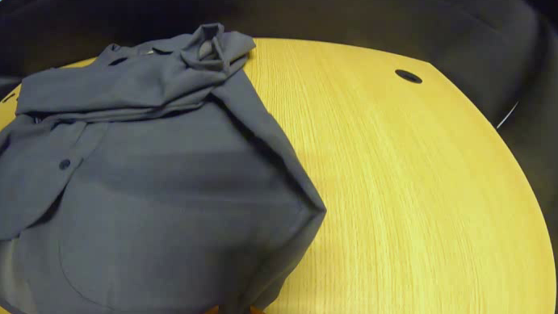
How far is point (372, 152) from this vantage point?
0.27 m

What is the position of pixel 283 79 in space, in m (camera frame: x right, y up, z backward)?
(0.011, 0.131, -0.371)

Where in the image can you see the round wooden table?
[425, 211]

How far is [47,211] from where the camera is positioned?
0.16m

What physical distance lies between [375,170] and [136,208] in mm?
223

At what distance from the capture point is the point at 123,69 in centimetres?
29.7

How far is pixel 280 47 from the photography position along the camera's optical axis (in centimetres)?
47.7

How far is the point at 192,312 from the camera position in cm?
12.8

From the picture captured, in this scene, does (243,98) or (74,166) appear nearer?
(74,166)

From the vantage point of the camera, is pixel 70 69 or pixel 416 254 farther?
pixel 70 69

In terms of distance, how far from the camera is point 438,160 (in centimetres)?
26.9

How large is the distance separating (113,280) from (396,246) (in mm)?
220

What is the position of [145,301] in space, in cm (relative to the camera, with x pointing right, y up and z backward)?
(-8.5, -10.5, -12.7)

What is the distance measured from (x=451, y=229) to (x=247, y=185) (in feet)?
0.66

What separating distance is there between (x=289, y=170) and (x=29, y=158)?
0.994 ft

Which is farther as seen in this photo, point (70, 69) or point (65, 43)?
point (65, 43)

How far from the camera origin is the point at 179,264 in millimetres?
152

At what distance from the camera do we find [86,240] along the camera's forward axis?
150mm
